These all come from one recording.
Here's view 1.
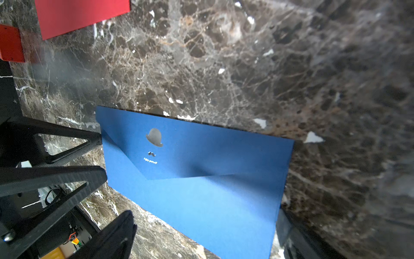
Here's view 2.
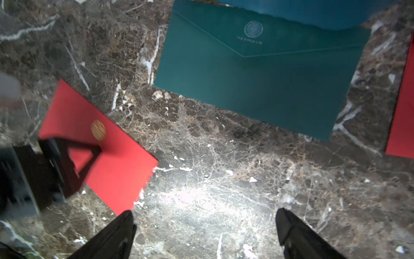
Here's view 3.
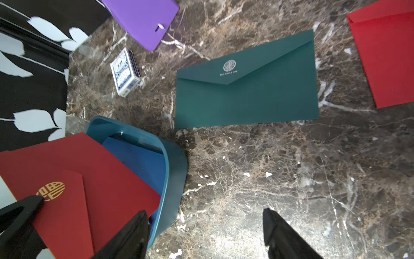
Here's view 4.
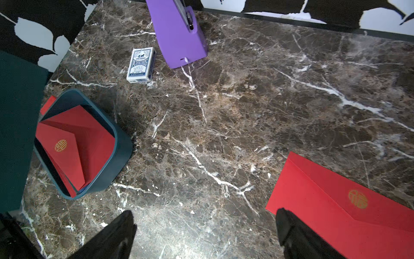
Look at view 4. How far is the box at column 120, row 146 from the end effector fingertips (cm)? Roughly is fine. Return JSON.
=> {"result_cm": 28}
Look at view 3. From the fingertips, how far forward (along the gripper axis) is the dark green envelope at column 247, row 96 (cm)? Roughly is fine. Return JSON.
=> {"result_cm": 16}
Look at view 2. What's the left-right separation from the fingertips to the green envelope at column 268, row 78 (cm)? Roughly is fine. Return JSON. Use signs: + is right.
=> {"right_cm": 7}
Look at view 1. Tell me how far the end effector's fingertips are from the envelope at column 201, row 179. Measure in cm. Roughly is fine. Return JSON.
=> {"result_cm": 3}
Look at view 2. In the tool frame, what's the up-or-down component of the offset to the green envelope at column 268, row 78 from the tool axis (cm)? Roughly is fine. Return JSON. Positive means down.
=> {"down_cm": -7}
